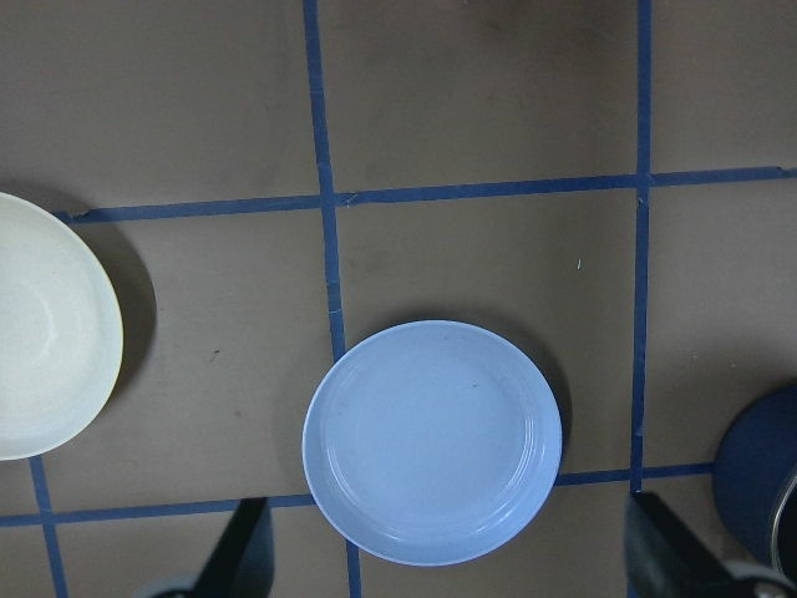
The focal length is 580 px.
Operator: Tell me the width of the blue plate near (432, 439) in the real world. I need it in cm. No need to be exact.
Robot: 20 centimetres
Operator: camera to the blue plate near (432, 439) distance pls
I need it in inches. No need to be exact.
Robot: 18 inches
